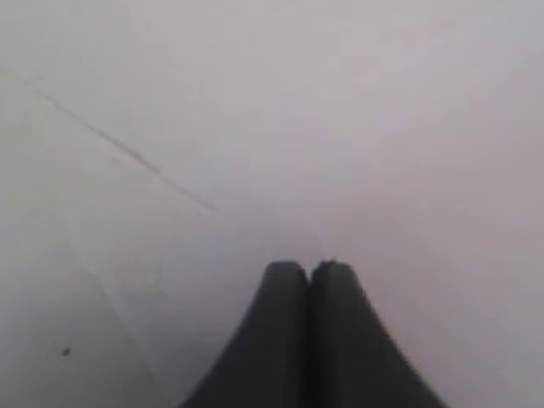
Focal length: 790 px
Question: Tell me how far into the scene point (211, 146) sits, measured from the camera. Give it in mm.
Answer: around 140 mm

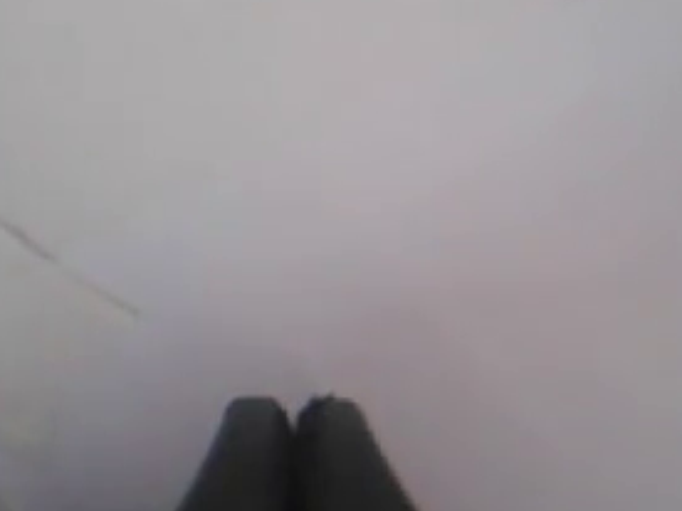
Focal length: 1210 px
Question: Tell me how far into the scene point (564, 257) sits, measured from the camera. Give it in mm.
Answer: around 161 mm

